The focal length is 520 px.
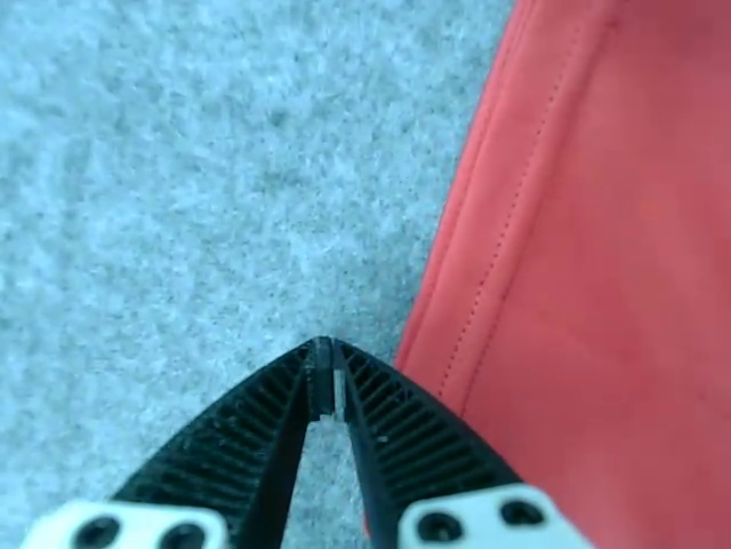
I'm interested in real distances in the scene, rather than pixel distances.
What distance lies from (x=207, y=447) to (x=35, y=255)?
0.217ft

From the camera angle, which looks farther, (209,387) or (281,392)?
(209,387)

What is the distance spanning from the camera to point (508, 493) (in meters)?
0.078

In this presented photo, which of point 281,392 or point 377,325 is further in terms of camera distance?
point 377,325

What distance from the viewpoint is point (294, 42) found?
0.376ft

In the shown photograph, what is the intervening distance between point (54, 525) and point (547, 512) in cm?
6.9

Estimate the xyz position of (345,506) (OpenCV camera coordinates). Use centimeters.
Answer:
(-0.2, 6.2, 13.7)

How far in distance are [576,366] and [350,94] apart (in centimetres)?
8.6

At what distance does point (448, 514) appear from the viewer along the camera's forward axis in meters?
0.074

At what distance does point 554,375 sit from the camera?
0.130 meters

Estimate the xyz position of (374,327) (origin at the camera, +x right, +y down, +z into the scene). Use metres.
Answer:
(0.006, 0.015, 0.128)

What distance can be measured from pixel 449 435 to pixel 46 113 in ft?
0.355

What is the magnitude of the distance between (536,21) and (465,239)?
0.051 metres

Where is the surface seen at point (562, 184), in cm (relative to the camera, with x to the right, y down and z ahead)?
(5.0, -2.0, 12.3)

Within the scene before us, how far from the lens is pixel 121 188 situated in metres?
0.118

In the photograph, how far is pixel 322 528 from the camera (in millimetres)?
137

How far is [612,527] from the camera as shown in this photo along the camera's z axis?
0.450 ft

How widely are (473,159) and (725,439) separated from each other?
0.099 metres

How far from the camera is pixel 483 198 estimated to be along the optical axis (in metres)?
0.122

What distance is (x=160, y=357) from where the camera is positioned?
12.6 cm
